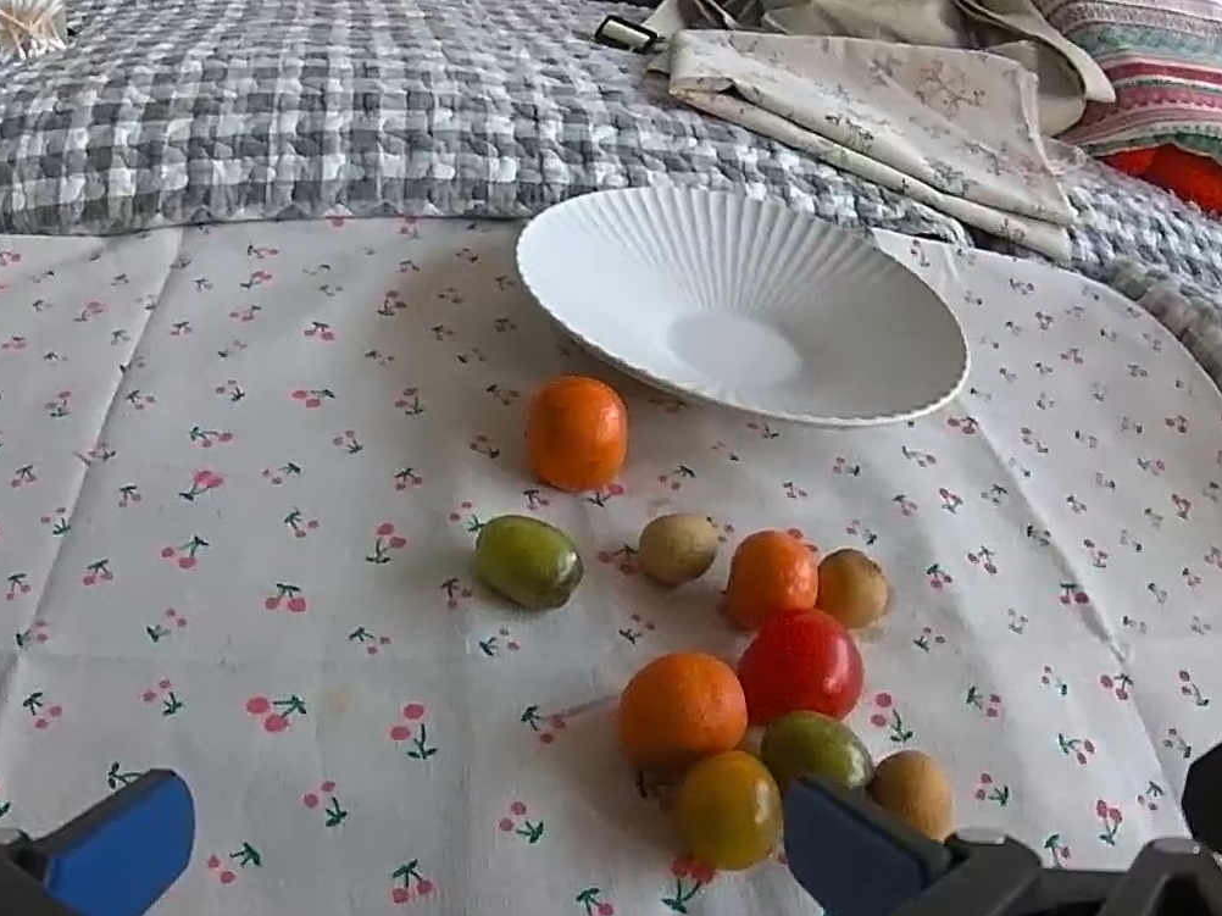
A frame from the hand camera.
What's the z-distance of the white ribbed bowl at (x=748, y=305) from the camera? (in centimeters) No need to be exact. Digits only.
44

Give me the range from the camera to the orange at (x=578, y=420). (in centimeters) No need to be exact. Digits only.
32

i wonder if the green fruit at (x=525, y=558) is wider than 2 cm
Yes

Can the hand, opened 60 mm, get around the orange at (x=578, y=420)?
Yes

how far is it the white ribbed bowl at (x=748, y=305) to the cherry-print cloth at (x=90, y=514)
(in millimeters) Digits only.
328

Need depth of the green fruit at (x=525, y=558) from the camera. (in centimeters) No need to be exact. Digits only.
29

